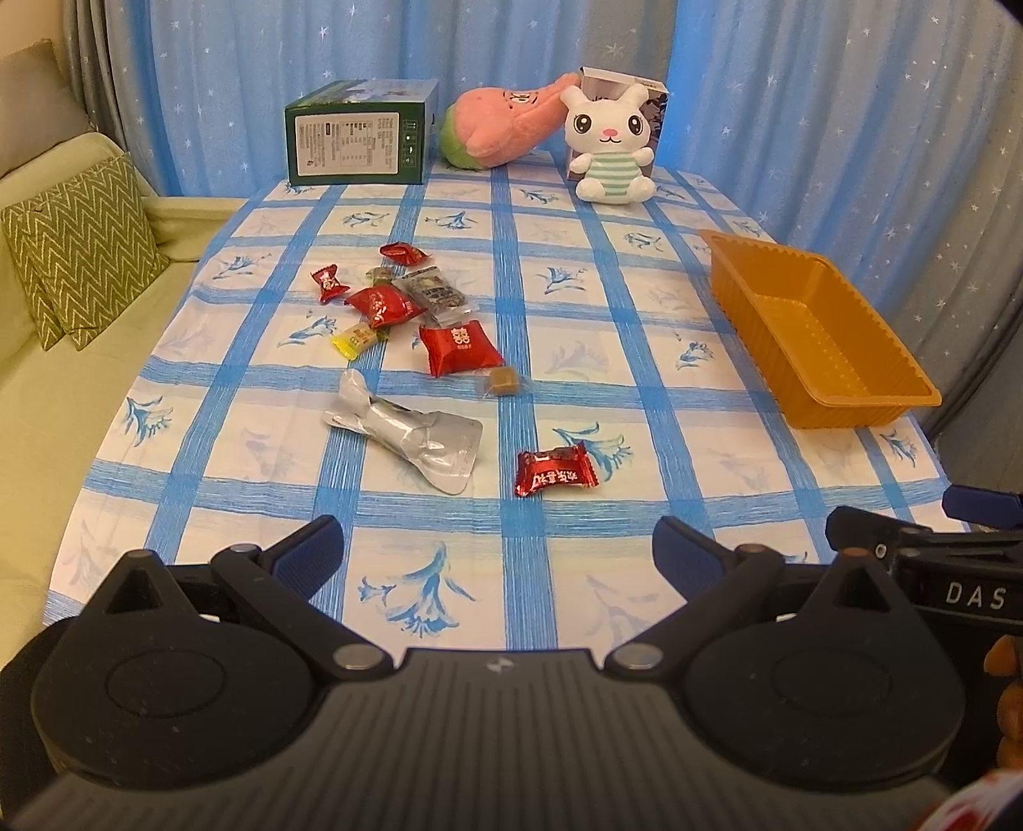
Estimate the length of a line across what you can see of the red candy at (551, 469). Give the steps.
True size ≈ 5.2 cm
Edge pixels: (515, 475), (592, 464)
Size in pixels = √((592 - 515)² + (475 - 464)²) = 78 px
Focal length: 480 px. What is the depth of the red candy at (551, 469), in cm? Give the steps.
Distance = focal length · true size / size in pixels = 480 · 5.2 / 78 = 32.0 cm
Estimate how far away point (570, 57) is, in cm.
73.8
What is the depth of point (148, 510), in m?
0.260
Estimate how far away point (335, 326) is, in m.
0.406
